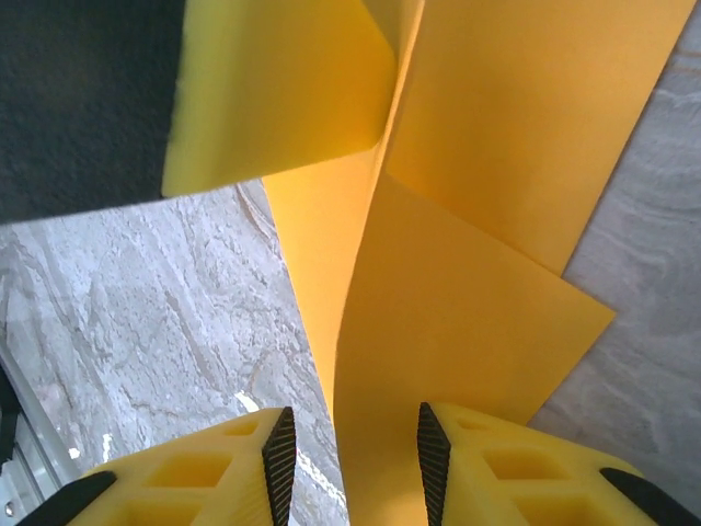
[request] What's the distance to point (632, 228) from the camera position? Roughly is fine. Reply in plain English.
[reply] 0.08 metres, roughly.
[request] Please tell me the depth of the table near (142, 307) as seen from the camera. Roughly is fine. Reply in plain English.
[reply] I'd estimate 0.18 metres.
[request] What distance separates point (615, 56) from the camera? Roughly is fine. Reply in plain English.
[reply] About 0.07 metres from the camera.
